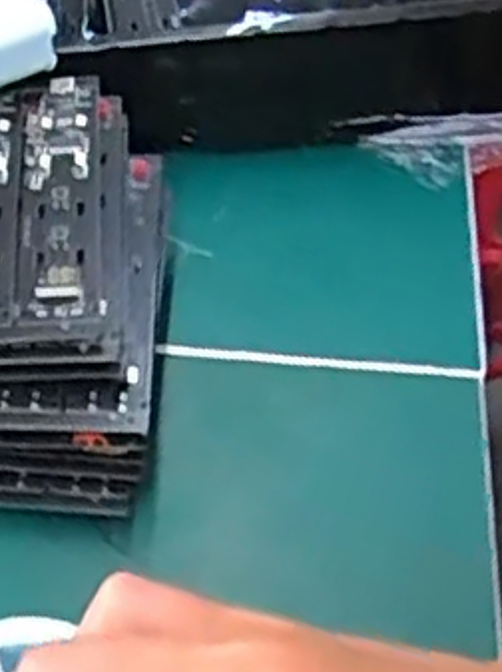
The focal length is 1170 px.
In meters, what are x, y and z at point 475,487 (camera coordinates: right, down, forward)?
(0.067, 0.045, 0.380)

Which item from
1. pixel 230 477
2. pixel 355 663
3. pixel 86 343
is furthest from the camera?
pixel 230 477

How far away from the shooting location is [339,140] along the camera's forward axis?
44.6 centimetres

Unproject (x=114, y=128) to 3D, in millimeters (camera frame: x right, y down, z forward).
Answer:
(-44, -67, 375)

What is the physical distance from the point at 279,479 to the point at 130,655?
13.8cm

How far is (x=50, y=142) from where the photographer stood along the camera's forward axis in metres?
0.361

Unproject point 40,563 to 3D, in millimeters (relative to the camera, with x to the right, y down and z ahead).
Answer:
(-63, 67, 359)

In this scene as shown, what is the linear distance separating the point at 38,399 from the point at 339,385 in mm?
103

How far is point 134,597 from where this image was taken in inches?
10.28

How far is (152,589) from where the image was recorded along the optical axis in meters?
0.265

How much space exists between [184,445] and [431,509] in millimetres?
77

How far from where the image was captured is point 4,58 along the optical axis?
35.7 cm

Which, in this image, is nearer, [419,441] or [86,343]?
[86,343]

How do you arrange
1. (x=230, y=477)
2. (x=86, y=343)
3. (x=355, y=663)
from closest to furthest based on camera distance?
(x=355, y=663) → (x=86, y=343) → (x=230, y=477)

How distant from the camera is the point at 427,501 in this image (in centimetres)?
37.7

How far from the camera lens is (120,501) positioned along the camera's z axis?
0.353 meters

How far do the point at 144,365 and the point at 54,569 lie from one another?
6.8 cm

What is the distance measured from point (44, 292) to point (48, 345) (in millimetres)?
15

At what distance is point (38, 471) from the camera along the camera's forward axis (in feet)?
1.150

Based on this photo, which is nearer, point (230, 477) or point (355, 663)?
point (355, 663)

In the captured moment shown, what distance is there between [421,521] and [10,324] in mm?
140

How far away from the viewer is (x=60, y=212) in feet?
1.136

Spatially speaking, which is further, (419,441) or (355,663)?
(419,441)
